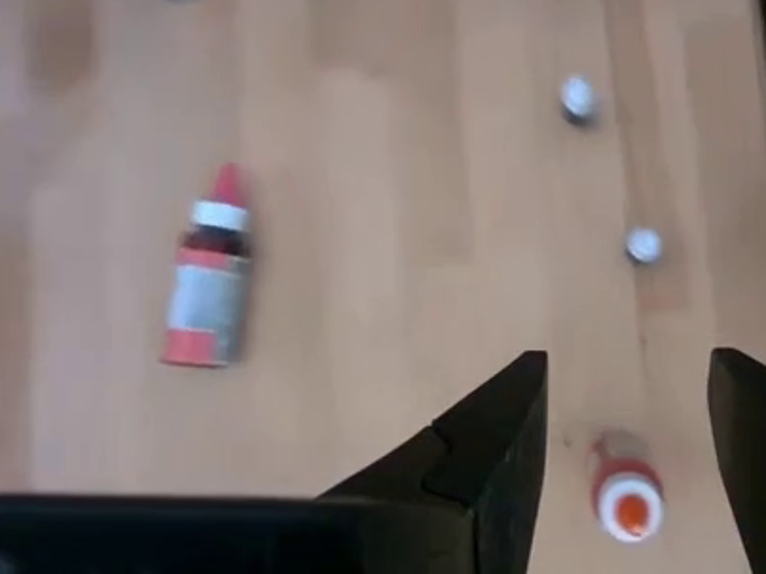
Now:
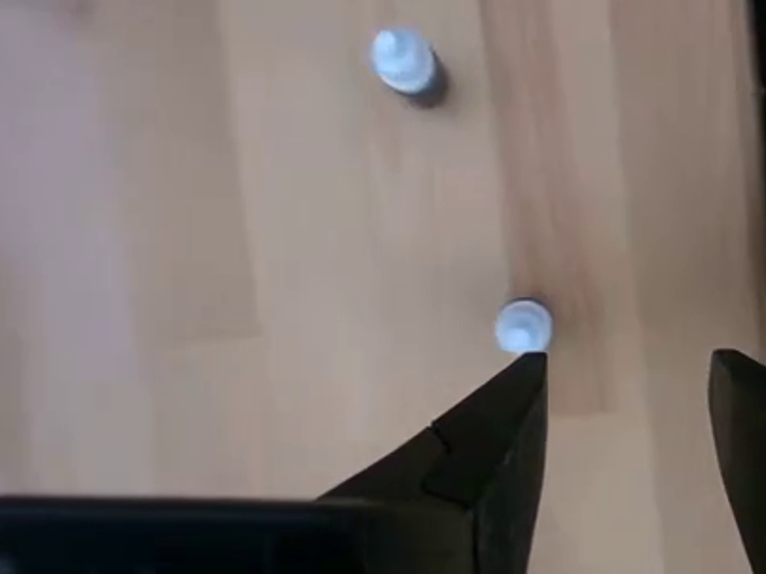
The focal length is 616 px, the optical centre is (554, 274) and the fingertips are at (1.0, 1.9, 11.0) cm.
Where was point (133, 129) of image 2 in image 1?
[405, 139]
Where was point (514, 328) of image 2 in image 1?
[641, 240]
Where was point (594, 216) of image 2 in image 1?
[679, 191]
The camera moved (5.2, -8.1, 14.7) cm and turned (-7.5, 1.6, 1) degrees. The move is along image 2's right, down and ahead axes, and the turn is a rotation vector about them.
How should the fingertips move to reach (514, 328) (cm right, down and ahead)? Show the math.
In image 1: (641, 240)
Lens distortion: small
Corrected for the turn = (641, 240) rotated by (7.5, -1.6, -1) degrees = (623, 157)
Parallax in y = 157 - 328 = -171 px
Pixels from centre = 157 - 274 = -117 px
Depth = (focal length * move down - pixels from centre * move ahead) / parallax = (616 * (-8.1) - (-117) * 14.7) / (-171) = (-4989.6 - (-1719.9)) / (-171) = -3269.7 / (-171) = 19.1 cm
Right of the camera = (x - centre x) * depth / focal length = (514 - 554) * 19.1 / 616 = -1.2 cm
Down from the camera = (y - centre y) * depth / focal length = (328 - 274) * 19.1 / 616 = 1.7 cm
From the fingertips = (right, down, depth) - fingertips = (-1.2, 1.7, 19.1) - (1.0, 1.9, 11.0) = (-2.2, -0.2, 8.1) cm
Between the fingers? no
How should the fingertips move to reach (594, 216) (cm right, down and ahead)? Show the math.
In image 1: (679, 191)
Lens distortion: small
Corrected for the turn = (679, 191) rotated by (7.5, -1.6, -1) degrees = (662, 106)
Parallax in y = 106 - 216 = -110 px
Pixels from centre = 106 - 274 = -168 px
Depth = (focal length * move down - pixels from centre * move ahead) / parallax = (616 * (-8.1) - (-168) * 14.7) / (-110) = (-4989.6 - (-2469.6)) / (-110) = -2520 / (-110) = 22.9 cm
Right of the camera = (x - centre x) * depth / focal length = (594 - 554) * 22.9 / 616 = 1.5 cm
Down from the camera = (y - centre y) * depth / focal length = (216 - 274) * 22.9 / 616 = -2.2 cm
From the fingertips = (right, down, depth) - fingertips = (1.5, -2.2, 22.9) - (1.0, 1.9, 11.0) = (0.5, -4.1, 11.9) cm
Between the fingers? no
